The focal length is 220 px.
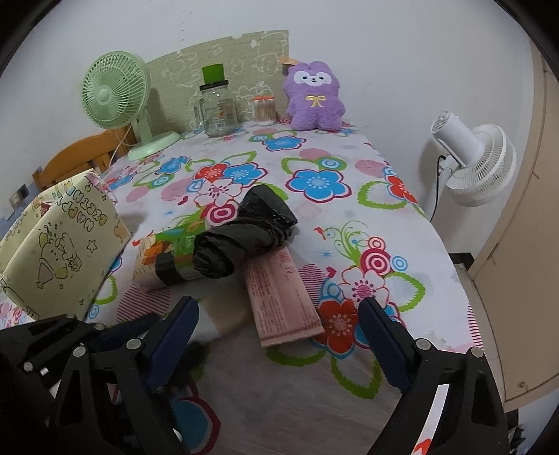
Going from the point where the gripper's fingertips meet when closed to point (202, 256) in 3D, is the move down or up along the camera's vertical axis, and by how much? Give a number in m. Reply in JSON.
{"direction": "up", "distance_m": 0.027}

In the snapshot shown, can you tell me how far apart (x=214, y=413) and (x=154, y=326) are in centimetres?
6.6

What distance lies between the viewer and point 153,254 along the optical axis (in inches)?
6.44

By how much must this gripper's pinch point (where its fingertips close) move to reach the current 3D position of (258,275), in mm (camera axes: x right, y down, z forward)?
(-15, -11, 25)

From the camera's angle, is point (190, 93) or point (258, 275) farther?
point (190, 93)

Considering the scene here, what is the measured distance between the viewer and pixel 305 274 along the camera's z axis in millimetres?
163

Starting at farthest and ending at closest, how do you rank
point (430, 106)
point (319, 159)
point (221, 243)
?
point (430, 106), point (319, 159), point (221, 243)

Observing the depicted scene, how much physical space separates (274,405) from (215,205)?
0.21 meters

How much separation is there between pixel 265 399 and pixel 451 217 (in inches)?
41.65

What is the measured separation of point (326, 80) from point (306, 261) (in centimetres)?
46.8

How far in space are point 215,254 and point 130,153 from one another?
0.58 meters

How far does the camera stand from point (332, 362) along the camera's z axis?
4.48 inches

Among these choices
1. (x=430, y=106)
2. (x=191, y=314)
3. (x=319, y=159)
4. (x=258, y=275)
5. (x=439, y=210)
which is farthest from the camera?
(x=439, y=210)

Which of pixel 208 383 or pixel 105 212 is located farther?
pixel 105 212

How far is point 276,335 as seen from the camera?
11.8cm

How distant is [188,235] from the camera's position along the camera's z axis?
0.17 metres

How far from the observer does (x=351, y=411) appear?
0.291 feet

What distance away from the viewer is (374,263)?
0.17 meters

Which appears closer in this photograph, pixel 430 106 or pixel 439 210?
pixel 430 106

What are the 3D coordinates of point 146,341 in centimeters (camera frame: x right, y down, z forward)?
(-5.4, 4.2, 7.0)

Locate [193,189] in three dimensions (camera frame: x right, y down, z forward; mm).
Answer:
(-118, -71, 281)

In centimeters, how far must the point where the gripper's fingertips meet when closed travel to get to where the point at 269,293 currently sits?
1.4

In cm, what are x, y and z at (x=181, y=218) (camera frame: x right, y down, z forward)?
(-11.2, -2.5, 23.3)

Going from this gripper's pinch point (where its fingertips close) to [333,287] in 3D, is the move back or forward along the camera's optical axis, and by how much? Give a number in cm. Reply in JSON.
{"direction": "forward", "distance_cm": 2.4}

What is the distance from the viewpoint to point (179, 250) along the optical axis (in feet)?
0.53

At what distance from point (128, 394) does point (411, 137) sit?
2.603 ft

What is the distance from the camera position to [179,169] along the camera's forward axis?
1.141 ft
